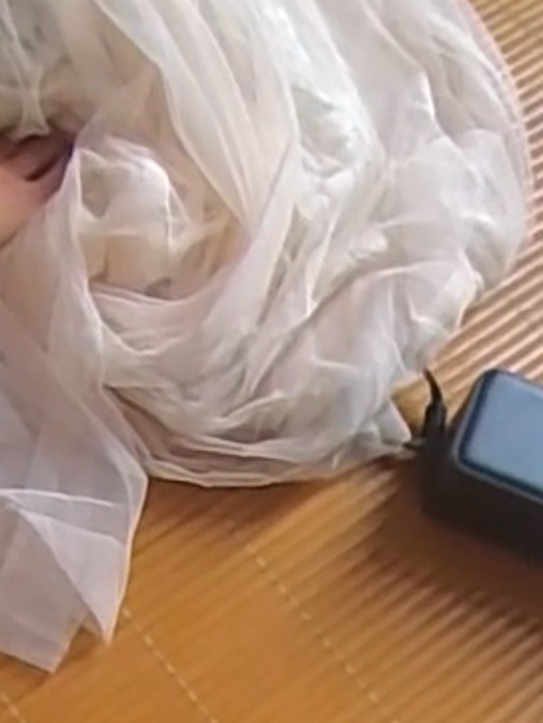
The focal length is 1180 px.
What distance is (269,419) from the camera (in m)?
0.49

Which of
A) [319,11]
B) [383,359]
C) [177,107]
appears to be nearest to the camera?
[383,359]

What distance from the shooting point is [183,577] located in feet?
1.59

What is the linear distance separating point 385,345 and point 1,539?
0.17 m

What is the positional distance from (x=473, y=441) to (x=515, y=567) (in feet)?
0.22

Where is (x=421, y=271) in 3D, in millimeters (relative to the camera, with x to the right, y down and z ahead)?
(61, -36, 504)

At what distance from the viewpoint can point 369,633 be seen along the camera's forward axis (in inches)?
19.14

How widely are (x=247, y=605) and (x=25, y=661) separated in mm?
95

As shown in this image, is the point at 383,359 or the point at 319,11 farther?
the point at 319,11

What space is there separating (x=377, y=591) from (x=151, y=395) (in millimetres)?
127

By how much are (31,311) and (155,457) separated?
81 millimetres

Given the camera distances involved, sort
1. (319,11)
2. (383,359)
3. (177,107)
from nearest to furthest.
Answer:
(383,359), (177,107), (319,11)

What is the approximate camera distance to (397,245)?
1.716 ft

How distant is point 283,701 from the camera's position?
1.520ft

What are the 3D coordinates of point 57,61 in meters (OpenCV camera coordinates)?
(-0.098, -0.135, 0.552)

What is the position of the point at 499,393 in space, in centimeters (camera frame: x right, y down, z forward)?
(9.2, 1.4, 49.1)

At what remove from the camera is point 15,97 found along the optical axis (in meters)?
0.56

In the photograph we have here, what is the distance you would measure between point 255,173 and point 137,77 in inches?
2.86

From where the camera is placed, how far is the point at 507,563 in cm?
50.1

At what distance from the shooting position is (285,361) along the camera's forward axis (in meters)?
0.50

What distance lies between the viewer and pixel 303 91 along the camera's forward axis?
1.945 ft

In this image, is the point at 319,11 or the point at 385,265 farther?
the point at 319,11
